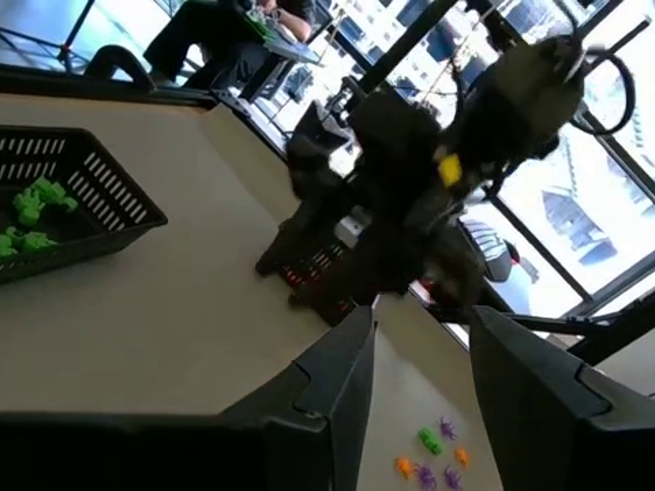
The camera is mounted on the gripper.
(1) So how far away from us is the spot at 557,111 in this picture (centimetres)?
Solution: 26.0 cm
(2) Give me the depth of the spot at 53,281. I need it in centimetres.
Solution: 34.5 cm
(3) please estimate depth for the spot at 587,280
I need it in centimetres.
Solution: 314.5 cm
(4) In this picture, how far from the camera is the spot at 651,385 (centimetres)?
Solution: 286.1 cm
(5) Need to know if the spot at 622,343 is further from the camera than the spot at 485,101. Yes or no?
Solution: Yes
(6) does the spot at 400,156 exceed 40 cm in distance from the camera
Yes or no?
Solution: No
(7) Distance, the spot at 651,385 to the spot at 587,280 (centimetres)?
Solution: 83.4 cm
